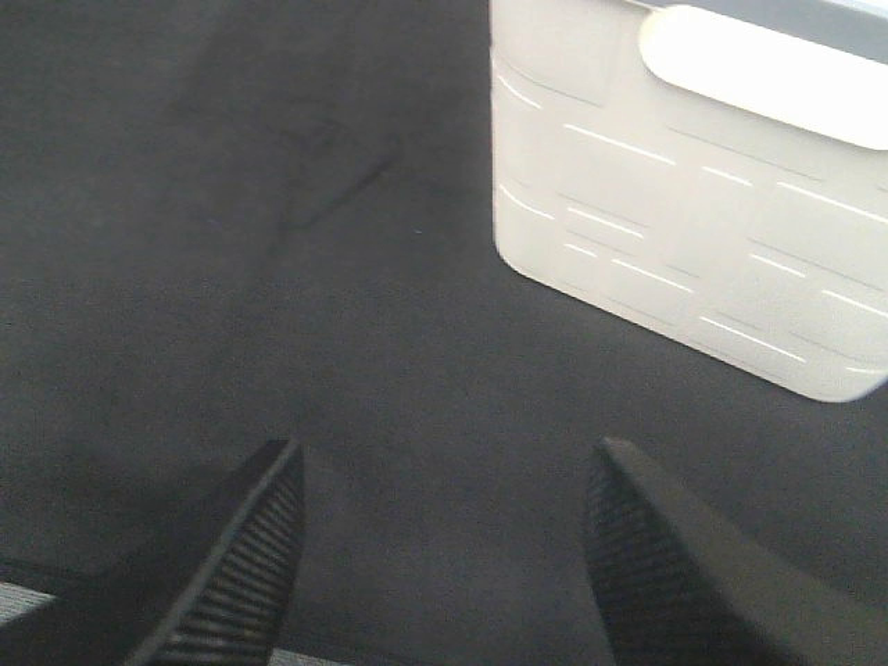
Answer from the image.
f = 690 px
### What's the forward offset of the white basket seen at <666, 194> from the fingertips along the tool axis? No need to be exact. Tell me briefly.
Approximately 0.18 metres.

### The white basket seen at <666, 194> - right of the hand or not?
Yep

